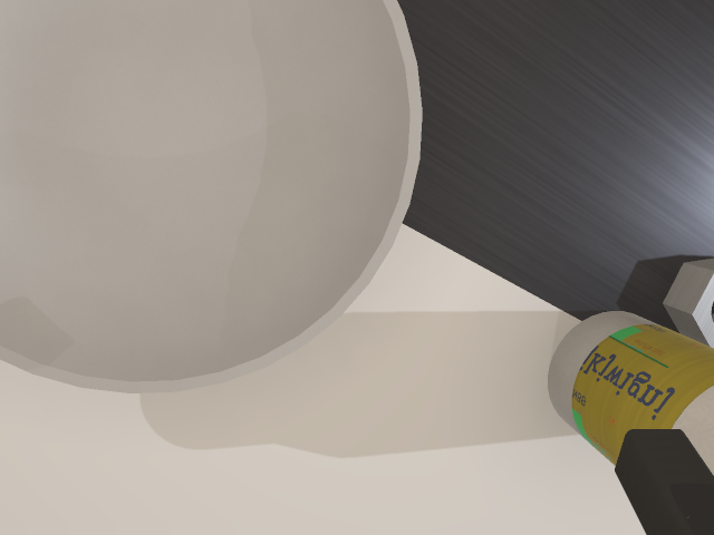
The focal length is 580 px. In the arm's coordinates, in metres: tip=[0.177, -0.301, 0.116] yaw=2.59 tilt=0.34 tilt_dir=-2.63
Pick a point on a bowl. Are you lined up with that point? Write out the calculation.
Bowl: pixel (195, 181)
Where the gripper would land: (273, 334)
Gap right in the image ≈ -0.019 m
Gap up in the image ≈ 0.037 m
Image right, in the arm's axes = (cos(yaw), sin(yaw)) = (cos(2.59), sin(2.59)) = (-0.852, 0.524)
Image up, in the arm's axes = (-sin(yaw), cos(yaw)) = (-0.524, -0.852)
Move = gap right × image right + gap up × image up = -0.019 × (-0.852, 0.524) + 0.037 × (-0.524, -0.852) = (-0.003, -0.041) m
Target = tip + move = (0.177, -0.301) + (-0.003, -0.041) = (0.174, -0.342) m
Distance to move = √((-0.003)² + (-0.041)²) = 0.041 m
Lined up (within 0.02 m)? 0.041 ≥ 0.02, so no
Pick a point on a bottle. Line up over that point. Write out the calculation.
Bottle: pixel (633, 382)
Where the gripper would land: (273, 334)
Gap right in the image ≈ 0.093 m
Gap up in the image ≈ -0.013 m
Image right, in the arm's axes = (cos(yaw), sin(yaw)) = (cos(2.59), sin(2.59)) = (-0.852, 0.524)
Image up, in the arm's axes = (-sin(yaw), cos(yaw)) = (-0.524, -0.852)
Move = gap right × image right + gap up × image up = 0.093 × (-0.852, 0.524) + (-0.013) × (-0.524, -0.852) = (-0.072, 0.060) m
Target = tip + move = (0.177, -0.301) + (-0.072, 0.060) = (0.105, -0.241) m
Distance to move = √((-0.072)² + 0.060²) = 0.094 m
Already lined up (within 0.02 m)? 0.094 ≥ 0.02, so no
